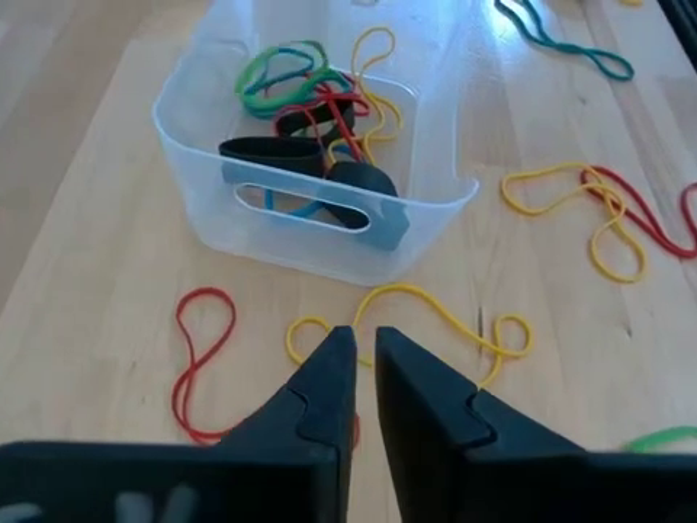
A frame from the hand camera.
From the viewpoint of this shot, is the spot at pixel 42,50 under 0.13 meters away?
A) Yes B) No
Answer: B
How far does the spot at pixel 93,353 sit from the spot at pixel 53,307?
A) 0.055 meters B) 0.033 meters
Answer: B
Please tell me the depth of the spot at pixel 156,55 as seen from the camera.
A) 0.323 meters B) 0.584 meters
Answer: A
Find the depth of the spot at pixel 355,349.
A) 0.394 meters B) 0.046 meters C) 0.192 meters D) 0.094 meters
Answer: D
